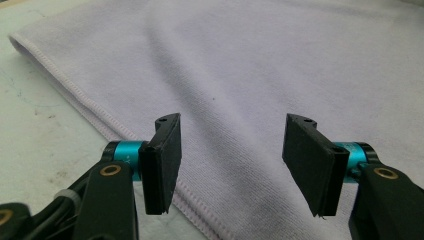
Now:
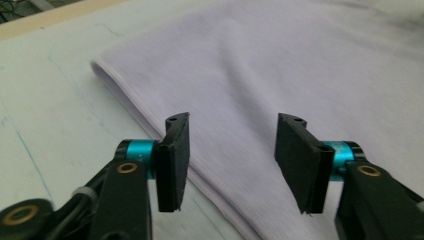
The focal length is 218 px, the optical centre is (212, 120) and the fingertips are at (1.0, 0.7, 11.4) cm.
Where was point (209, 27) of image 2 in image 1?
[140, 2]
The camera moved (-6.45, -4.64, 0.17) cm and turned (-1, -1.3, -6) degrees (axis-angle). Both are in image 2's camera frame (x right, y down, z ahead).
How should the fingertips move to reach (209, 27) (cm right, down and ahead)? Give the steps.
Match in image 1: (140, 2)
Lens distortion: small
Corrected for the turn = (140, 2) rotated by (1, 1.3, 6) degrees = (158, -9)
Parallax in x = 158 - 209 = -51 px
Pixels from centre = 158 - 212 = -54 px
Depth = (focal length · move right - pixels from centre · move ahead) / parallax = (218 · (-6.45) - (-54) · 0.17) / (-51) = (-1406.1 - (-9.18)) / (-51) = -1396.92 / (-51) = 27.4 cm
Right of the camera = (x - centre x) · depth / focal length = (209 - 212) · 27.4 / 218 = -0.4 cm
Down from the camera = (y - centre y) · depth / focal length = (27 - 120) · 27.4 / 218 = -11.7 cm
From the fingertips = (right, down, depth) - fingertips = (-0.4, -11.7, 27.4) - (1.0, 0.7, 11.4) = (-1.4, -12.4, 16.0) cm
Between the fingers? no
